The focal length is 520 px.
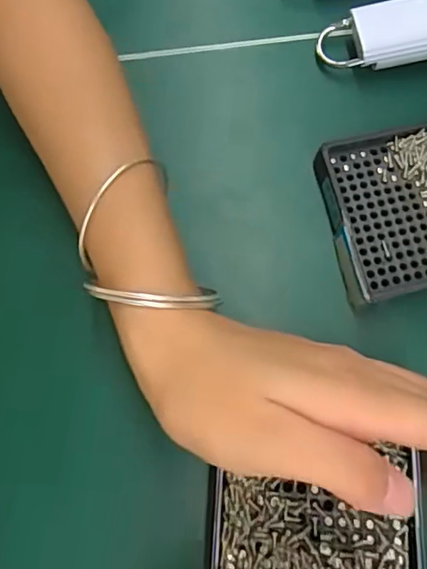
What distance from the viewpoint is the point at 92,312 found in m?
0.31

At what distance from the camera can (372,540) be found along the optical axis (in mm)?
253

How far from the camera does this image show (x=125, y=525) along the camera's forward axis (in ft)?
1.02

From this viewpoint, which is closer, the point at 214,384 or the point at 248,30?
the point at 214,384

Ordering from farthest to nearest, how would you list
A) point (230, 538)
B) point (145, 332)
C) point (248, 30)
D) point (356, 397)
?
point (248, 30)
point (230, 538)
point (145, 332)
point (356, 397)

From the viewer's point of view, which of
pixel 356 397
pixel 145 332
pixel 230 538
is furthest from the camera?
pixel 230 538

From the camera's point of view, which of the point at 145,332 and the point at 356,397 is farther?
the point at 145,332

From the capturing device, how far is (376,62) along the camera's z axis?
291mm

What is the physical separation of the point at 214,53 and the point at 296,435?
234mm

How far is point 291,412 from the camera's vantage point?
0.20 metres

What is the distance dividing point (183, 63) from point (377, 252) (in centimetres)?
16.8

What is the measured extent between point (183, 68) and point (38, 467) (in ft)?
0.81

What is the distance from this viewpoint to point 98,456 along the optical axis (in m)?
0.32

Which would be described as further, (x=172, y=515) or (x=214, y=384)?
(x=172, y=515)

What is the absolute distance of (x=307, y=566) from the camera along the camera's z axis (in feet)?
0.82

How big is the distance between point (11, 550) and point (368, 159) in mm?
278

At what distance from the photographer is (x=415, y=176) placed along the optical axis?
28.1 centimetres

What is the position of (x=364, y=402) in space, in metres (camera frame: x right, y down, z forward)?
(0.056, 0.040, 0.202)

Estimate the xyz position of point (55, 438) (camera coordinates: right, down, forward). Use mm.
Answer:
(-87, 80, 313)

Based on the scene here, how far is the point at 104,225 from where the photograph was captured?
24.3 cm

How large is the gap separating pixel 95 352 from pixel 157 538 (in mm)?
102

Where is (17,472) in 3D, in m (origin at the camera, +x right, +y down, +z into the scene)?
(-0.105, 0.095, 0.308)

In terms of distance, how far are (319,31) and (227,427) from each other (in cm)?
24.9
